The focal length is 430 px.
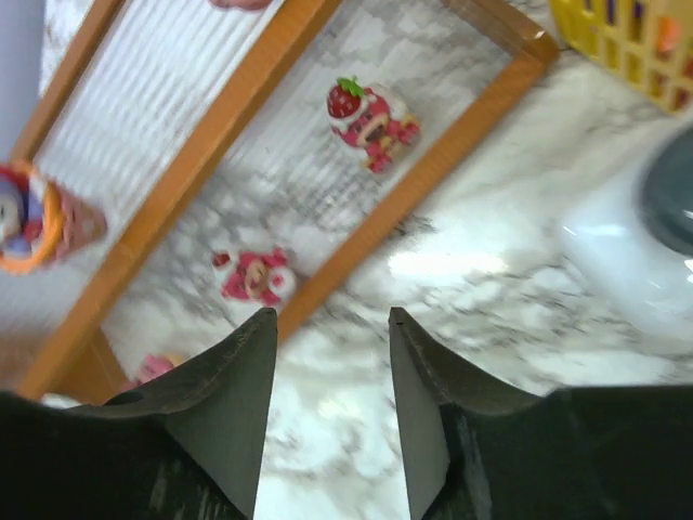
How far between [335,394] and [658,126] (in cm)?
28.8

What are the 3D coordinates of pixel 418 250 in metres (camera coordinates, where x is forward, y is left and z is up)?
(0.317, -0.051, 0.008)

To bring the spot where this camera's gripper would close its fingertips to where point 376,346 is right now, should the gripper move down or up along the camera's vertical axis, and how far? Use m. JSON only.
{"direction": "down", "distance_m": 0.045}

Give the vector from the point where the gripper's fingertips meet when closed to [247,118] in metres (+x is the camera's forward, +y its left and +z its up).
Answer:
(0.048, 0.041, 0.086)

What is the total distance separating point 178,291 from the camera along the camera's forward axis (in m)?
0.430

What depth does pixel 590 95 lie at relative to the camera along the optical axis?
0.880ft

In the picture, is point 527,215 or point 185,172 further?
point 527,215

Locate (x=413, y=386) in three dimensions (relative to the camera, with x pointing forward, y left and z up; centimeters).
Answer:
(9.6, -1.4, -2.8)

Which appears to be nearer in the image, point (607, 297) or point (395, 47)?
point (607, 297)

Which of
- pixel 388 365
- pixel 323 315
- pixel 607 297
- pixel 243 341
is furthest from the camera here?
pixel 323 315

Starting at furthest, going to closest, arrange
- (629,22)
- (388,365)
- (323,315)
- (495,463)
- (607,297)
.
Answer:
(323,315) > (388,365) > (607,297) > (629,22) > (495,463)

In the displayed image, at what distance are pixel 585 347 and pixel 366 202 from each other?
18.3 cm

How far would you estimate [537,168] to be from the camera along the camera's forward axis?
282mm

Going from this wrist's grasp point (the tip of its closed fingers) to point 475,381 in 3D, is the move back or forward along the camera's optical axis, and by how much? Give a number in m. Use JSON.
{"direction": "back", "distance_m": 0.067}

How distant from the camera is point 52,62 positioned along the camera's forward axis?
0.559 m

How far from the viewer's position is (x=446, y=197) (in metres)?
0.309

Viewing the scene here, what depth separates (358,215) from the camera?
0.341 metres

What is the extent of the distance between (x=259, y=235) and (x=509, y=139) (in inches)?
8.75

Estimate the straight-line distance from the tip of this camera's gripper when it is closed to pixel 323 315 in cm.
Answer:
20.5

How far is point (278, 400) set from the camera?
1.210ft

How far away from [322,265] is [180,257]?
18.4cm

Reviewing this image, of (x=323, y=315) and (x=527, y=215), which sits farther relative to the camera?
(x=323, y=315)

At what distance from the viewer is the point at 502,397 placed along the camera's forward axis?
0.073 meters

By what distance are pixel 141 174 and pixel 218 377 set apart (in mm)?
443

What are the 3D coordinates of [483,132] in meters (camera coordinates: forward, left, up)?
(0.278, -0.088, 0.085)

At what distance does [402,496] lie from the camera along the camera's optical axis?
12.37 inches

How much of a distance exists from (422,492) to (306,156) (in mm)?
315
